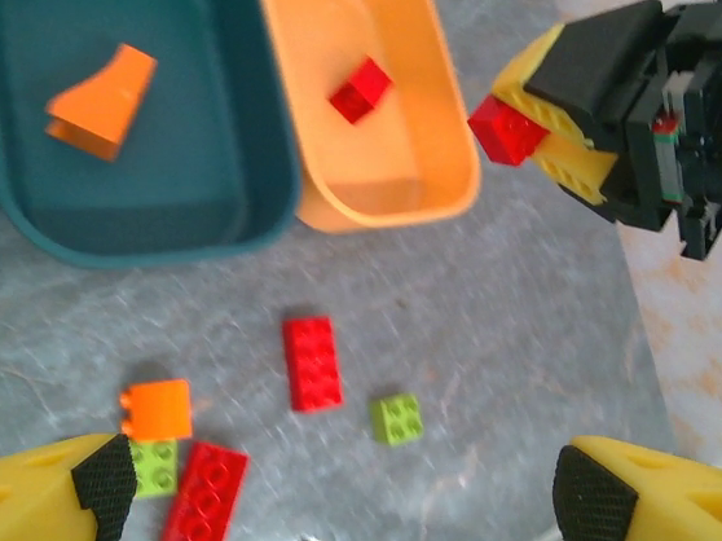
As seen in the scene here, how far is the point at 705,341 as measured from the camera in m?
0.60

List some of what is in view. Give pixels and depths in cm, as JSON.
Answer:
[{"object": "tabletop", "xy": [514, 348], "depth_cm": 49.0}]

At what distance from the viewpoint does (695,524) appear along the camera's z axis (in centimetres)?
6.3

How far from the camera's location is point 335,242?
403mm

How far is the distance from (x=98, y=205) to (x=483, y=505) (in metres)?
0.38

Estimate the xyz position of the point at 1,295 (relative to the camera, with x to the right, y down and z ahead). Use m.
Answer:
(-0.201, 0.014, 0.273)

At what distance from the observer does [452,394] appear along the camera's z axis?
0.44m

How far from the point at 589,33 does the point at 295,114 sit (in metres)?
0.17

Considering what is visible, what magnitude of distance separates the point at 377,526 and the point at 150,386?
200 mm

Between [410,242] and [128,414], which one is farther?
[410,242]

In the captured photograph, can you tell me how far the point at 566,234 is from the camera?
1.881 feet

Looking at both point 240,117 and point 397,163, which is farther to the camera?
point 397,163

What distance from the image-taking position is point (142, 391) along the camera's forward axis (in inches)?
11.19

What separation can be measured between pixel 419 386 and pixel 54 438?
0.26 meters

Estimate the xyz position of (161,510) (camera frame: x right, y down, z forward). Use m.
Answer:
(-0.119, 0.143, 0.296)

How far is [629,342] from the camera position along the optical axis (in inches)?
23.59

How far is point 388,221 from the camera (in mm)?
347

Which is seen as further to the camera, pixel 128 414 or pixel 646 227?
pixel 128 414
